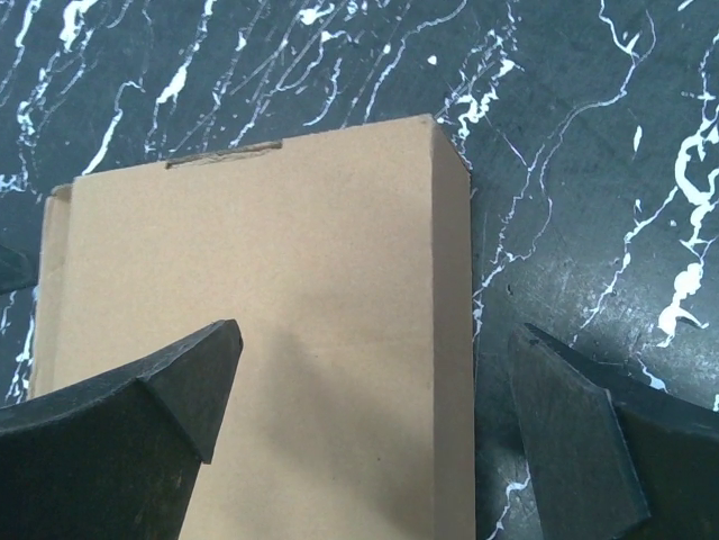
The z-distance from the camera to the spot at pixel [299, 81] is 27.0 centimeters.
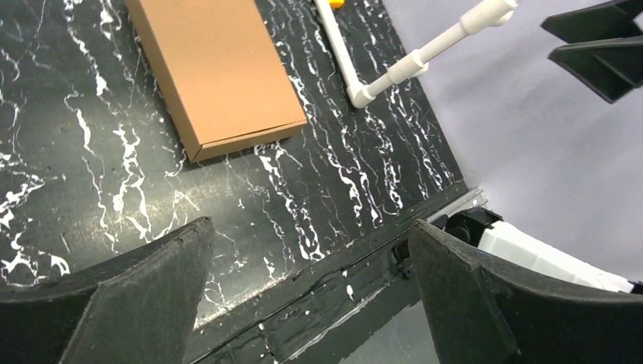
The z-distance from the camera to the spot at pixel [458, 59] is 80.3 centimeters.
